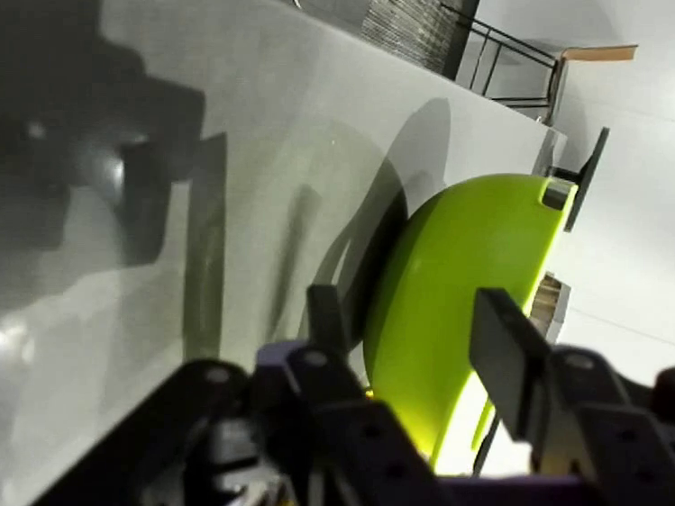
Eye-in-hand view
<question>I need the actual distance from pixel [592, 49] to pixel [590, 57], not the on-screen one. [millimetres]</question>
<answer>47 millimetres</answer>
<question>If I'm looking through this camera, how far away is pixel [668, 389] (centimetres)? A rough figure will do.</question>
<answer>12 centimetres</answer>
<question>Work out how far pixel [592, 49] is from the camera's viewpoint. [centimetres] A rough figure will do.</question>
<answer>402 centimetres</answer>
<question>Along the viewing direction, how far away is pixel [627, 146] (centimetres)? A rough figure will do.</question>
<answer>404 centimetres</answer>
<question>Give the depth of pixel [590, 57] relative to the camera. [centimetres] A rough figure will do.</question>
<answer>403 centimetres</answer>
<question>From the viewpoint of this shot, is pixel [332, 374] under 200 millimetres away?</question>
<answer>yes</answer>
